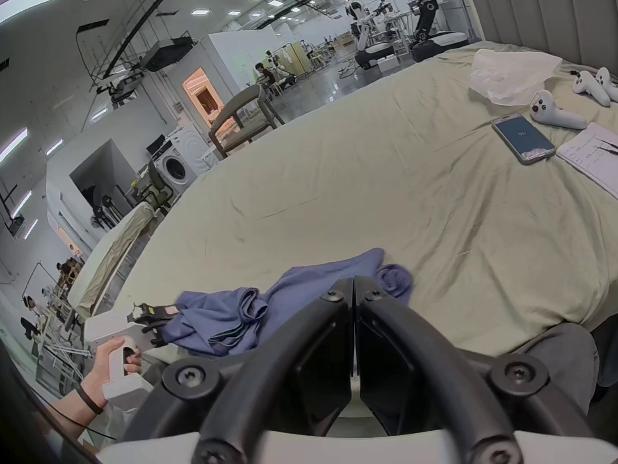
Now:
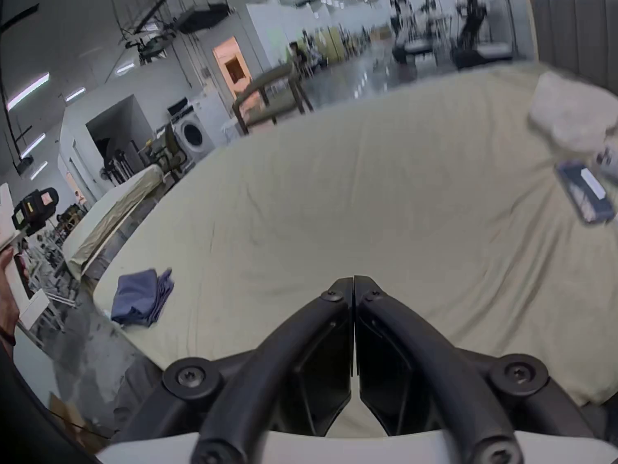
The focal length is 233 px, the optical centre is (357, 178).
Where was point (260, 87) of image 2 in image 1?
[233, 112]
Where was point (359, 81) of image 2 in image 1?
[330, 91]
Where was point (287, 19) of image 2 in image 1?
[250, 43]
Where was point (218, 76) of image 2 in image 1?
[191, 108]
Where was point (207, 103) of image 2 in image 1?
[184, 136]
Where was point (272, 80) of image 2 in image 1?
[243, 104]
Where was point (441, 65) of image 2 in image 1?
[402, 62]
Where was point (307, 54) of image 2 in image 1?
[274, 74]
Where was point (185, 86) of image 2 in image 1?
[160, 123]
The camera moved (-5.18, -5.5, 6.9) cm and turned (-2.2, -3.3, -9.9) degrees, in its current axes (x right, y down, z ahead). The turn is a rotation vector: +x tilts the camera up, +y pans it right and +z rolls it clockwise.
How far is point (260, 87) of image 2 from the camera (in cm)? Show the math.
In image 1: (233, 112)
Lens distortion: too large to triangulate
Depth by eye ≈ 200.4 cm
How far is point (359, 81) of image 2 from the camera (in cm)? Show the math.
In image 1: (330, 91)
Lens distortion: small
With the camera's turn undone = (330, 91) rotated by (2.2, 3.3, 9.9) degrees = (359, 79)
Shift in y = 79 − 81 = -2 px, too small to triangulate
Depth by eye ≈ 394.7 cm
